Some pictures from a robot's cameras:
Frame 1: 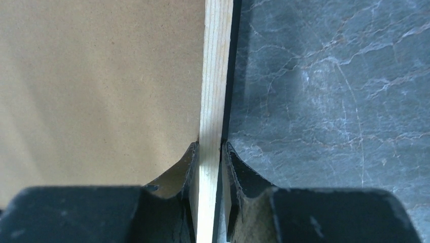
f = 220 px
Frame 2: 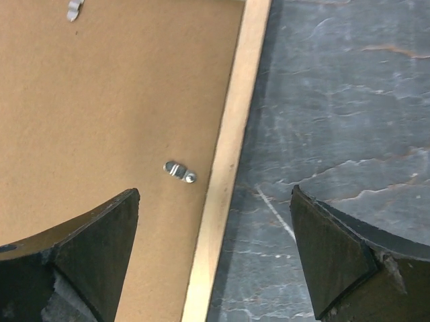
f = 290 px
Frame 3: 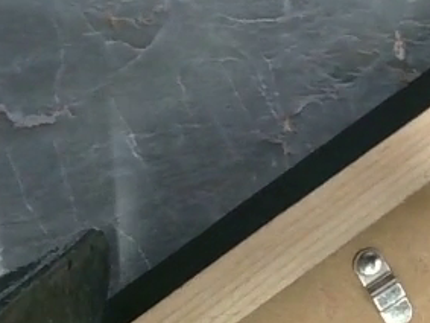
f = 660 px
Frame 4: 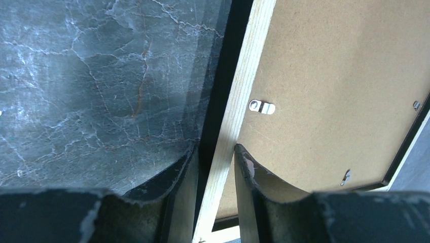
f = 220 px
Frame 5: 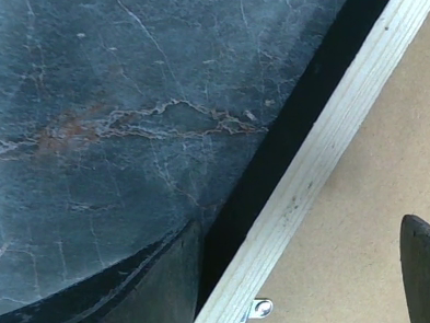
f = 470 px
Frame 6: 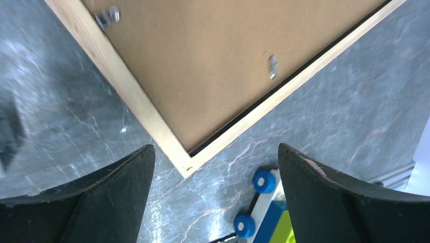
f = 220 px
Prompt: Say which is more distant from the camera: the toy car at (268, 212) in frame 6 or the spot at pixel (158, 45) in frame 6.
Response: The toy car at (268, 212) in frame 6.

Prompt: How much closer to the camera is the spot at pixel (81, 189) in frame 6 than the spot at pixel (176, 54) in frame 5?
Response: 2.3 in.

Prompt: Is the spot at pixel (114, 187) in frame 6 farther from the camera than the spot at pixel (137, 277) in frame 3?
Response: No.

